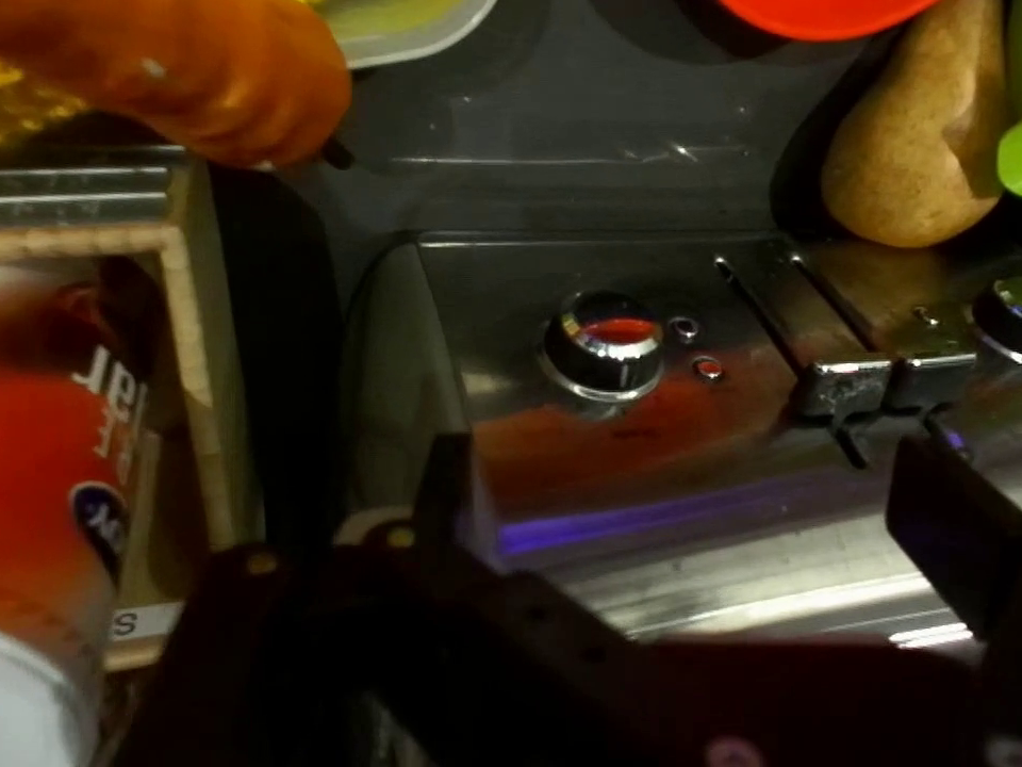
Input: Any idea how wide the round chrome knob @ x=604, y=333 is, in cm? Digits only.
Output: 3.6
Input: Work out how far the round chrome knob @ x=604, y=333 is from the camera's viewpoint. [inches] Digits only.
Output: 8.9
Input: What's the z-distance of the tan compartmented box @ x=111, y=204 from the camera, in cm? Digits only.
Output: 19.9
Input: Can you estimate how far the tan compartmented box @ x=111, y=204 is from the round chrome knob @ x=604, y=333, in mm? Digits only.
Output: 135
